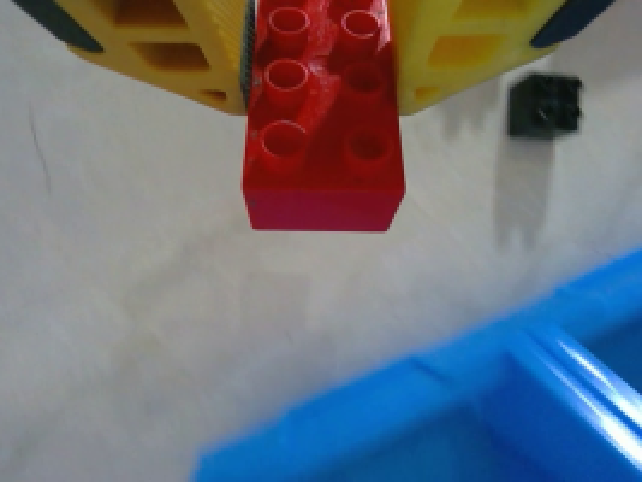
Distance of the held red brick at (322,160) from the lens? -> 77 mm
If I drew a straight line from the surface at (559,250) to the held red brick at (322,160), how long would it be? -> 212 mm
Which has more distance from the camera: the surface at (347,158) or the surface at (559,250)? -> The surface at (559,250)
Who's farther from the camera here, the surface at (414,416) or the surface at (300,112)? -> The surface at (414,416)
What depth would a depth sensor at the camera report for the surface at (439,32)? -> 59 mm
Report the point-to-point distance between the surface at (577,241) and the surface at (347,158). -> 219 mm
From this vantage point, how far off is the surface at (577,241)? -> 237 mm
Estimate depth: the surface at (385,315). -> 218 mm
